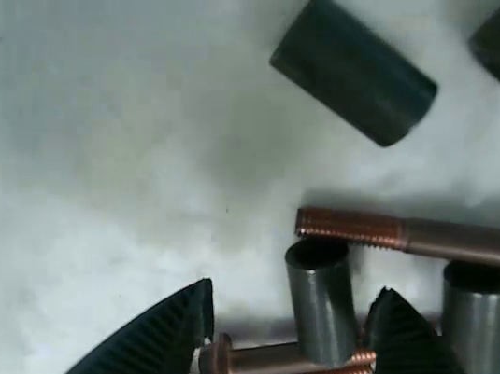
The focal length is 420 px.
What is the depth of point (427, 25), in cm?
10.6
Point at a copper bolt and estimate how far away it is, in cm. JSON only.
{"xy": [418, 237], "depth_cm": 12.6}
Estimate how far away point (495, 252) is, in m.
0.12
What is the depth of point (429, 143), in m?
0.12
